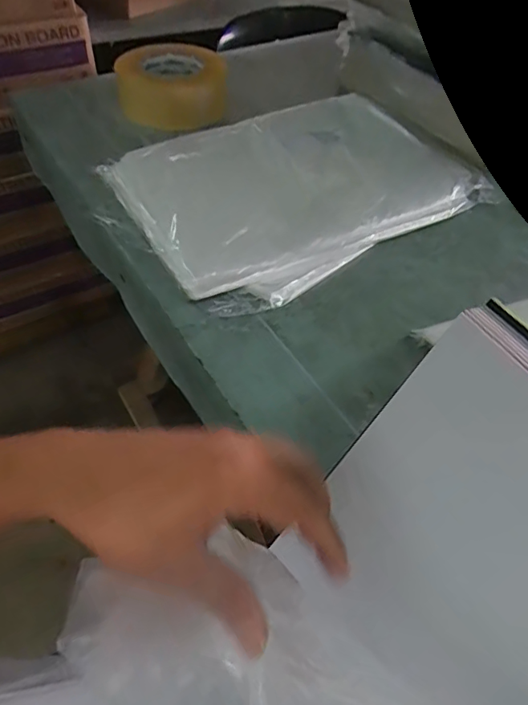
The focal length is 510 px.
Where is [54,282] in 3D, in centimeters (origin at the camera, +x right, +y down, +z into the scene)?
(-55.3, -18.5, 133.4)

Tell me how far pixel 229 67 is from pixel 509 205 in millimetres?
416

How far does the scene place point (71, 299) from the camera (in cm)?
141.0

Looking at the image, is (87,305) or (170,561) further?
(87,305)

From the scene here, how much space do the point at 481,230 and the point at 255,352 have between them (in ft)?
0.985

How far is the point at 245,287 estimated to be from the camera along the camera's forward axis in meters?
0.442

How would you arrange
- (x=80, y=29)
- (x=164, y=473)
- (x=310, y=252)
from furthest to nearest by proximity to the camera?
(x=80, y=29) > (x=310, y=252) > (x=164, y=473)

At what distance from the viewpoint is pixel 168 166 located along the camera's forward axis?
1.784 ft

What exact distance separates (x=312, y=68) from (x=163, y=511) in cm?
85.5

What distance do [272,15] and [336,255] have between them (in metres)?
1.010

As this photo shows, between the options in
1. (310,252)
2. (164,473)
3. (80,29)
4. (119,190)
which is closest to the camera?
(164,473)

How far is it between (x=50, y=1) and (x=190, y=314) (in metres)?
1.068

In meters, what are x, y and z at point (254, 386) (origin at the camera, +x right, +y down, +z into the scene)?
(-0.007, 0.026, 0.384)

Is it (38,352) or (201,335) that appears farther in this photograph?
(38,352)

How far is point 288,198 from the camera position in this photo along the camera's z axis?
0.504 metres

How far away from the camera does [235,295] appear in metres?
0.437

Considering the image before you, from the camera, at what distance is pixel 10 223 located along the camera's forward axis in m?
1.207

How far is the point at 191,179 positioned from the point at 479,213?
0.314 metres

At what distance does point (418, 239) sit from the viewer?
0.519 m

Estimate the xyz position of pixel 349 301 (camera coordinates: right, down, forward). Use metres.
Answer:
(0.077, -0.046, 0.455)

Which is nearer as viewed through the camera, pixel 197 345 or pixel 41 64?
pixel 197 345

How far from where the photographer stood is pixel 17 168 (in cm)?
115.0

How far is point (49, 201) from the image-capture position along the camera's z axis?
1.230 meters
